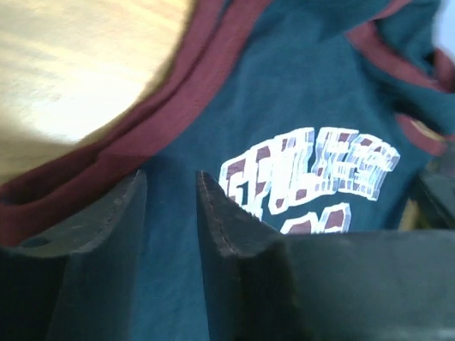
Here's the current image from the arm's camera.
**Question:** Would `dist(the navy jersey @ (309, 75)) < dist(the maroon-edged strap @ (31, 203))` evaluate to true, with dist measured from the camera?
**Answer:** No.

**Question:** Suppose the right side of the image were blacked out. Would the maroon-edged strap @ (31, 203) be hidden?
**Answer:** No.

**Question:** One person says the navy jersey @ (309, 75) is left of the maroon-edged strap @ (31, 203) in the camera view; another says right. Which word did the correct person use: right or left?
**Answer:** Right.

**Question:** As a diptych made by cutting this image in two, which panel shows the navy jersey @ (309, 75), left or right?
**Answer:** Right.

